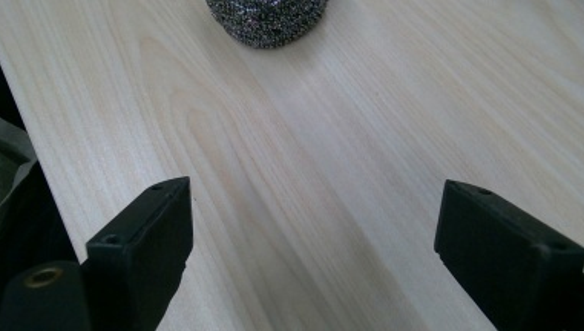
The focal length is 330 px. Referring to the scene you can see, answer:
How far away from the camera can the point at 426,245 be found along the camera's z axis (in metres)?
0.14

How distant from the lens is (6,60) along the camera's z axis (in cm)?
16.5

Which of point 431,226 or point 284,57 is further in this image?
point 284,57

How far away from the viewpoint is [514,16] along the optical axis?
0.17m

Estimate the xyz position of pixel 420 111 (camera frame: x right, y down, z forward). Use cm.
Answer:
(5.9, -2.5, 15.5)

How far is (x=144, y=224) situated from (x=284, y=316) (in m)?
0.08

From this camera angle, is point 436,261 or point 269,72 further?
point 269,72

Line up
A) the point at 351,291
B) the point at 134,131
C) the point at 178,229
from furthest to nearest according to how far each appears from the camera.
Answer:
the point at 134,131 → the point at 351,291 → the point at 178,229

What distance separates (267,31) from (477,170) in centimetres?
11.1

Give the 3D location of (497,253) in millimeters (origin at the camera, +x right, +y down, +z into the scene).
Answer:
(46, 20, 75)

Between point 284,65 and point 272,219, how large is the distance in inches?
3.00

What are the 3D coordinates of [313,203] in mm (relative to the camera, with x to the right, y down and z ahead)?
(9, 16, 142)

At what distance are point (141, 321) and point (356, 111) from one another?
122 mm

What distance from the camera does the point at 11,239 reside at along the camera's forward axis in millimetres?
229

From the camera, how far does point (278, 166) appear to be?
148 millimetres

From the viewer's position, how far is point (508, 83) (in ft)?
0.52

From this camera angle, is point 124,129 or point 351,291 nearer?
point 351,291

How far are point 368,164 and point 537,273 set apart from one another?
86mm

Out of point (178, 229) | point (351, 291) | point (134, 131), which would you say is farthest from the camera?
point (134, 131)

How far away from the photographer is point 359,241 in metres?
0.14

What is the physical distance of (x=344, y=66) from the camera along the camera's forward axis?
0.16 meters

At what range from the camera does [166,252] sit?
0.255 ft
